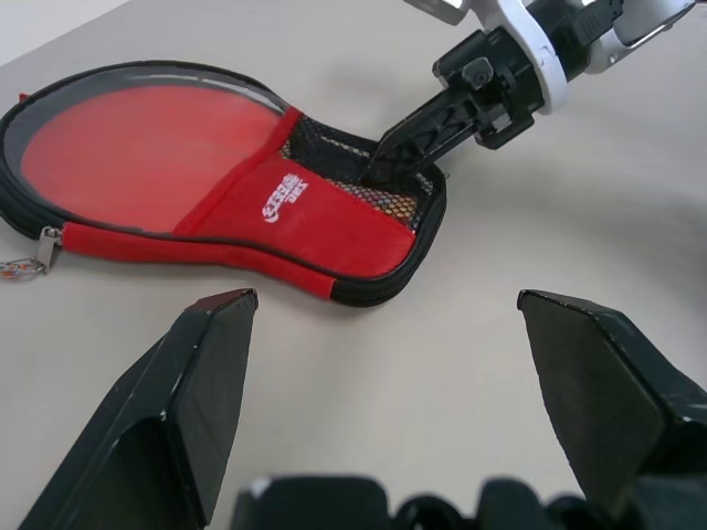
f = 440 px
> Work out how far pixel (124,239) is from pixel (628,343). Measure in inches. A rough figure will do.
9 in
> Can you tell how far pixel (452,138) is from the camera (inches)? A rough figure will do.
10 in
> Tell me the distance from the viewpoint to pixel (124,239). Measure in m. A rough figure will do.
0.22 m
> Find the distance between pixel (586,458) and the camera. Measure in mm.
75 mm
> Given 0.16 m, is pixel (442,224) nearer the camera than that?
no
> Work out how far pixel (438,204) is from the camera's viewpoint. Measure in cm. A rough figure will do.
26 cm
